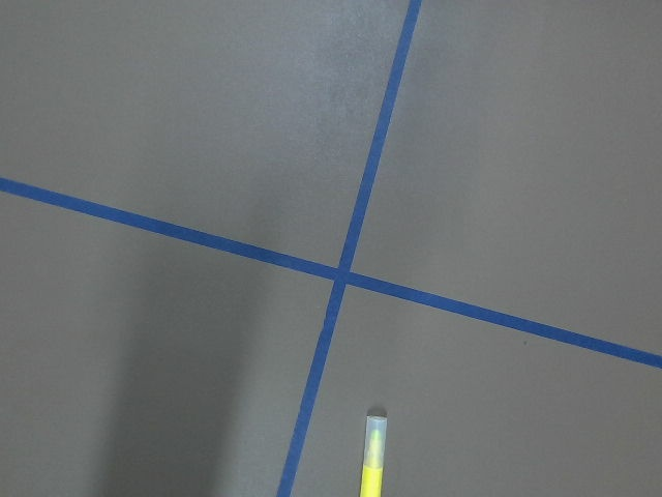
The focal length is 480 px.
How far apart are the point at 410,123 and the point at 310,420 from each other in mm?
256

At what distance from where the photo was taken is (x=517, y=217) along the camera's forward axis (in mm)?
404

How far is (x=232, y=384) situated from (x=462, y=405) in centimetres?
18.4

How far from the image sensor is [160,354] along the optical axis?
367mm

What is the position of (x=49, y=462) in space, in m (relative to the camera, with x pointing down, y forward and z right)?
(0.160, 0.352, -0.209)

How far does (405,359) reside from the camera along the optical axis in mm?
383

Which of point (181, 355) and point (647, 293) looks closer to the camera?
point (181, 355)

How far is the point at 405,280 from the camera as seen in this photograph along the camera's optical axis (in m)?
0.39

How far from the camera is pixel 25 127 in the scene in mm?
377

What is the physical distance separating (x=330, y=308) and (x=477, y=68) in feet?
0.80

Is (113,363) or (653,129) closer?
(113,363)

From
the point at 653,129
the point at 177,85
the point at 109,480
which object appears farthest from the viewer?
the point at 653,129

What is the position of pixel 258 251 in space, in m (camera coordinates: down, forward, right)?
(0.003, 0.382, -0.058)

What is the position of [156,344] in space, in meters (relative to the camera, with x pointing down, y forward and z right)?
(0.075, 0.368, -0.134)

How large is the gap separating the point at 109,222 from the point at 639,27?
49.6 cm

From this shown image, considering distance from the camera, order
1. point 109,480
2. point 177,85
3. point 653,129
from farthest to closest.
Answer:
point 653,129, point 177,85, point 109,480

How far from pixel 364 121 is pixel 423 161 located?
60 millimetres

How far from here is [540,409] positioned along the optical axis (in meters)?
0.39

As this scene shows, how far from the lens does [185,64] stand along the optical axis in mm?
394

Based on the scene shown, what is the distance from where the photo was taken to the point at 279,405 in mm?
371

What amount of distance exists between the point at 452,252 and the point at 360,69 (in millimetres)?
173

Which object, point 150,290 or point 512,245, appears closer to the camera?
point 150,290

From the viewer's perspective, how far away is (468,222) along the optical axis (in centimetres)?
40.0
